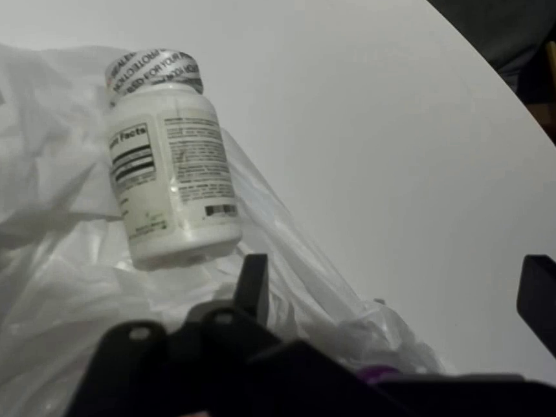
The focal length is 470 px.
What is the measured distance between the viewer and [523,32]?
102.6 centimetres

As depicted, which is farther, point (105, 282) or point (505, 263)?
point (505, 263)

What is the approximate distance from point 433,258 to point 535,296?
0.555ft

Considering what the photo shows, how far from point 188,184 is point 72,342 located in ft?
0.239

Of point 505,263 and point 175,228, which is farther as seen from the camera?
point 505,263

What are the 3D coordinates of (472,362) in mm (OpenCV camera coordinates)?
(124, 98, 295)

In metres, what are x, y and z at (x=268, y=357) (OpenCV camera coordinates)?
(-0.002, 0.029, 0.093)

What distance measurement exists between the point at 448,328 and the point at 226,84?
202mm

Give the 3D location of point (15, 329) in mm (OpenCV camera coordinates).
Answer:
(-94, 43, 178)

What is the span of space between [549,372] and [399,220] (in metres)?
0.159

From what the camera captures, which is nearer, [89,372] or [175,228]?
[89,372]

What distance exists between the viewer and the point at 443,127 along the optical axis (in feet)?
1.253

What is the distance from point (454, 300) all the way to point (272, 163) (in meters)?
0.152

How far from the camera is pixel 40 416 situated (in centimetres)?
17.1

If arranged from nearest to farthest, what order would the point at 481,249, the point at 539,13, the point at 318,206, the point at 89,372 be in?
1. the point at 89,372
2. the point at 318,206
3. the point at 481,249
4. the point at 539,13

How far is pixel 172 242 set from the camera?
180 millimetres

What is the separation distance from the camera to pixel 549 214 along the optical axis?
42.5 centimetres

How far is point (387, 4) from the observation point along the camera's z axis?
407mm

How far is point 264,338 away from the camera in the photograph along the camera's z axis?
0.105 m

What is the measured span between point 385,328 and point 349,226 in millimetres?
65

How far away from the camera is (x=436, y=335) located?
0.943ft

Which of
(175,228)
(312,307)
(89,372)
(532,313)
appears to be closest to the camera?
(89,372)

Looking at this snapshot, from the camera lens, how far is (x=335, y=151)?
30.2 cm
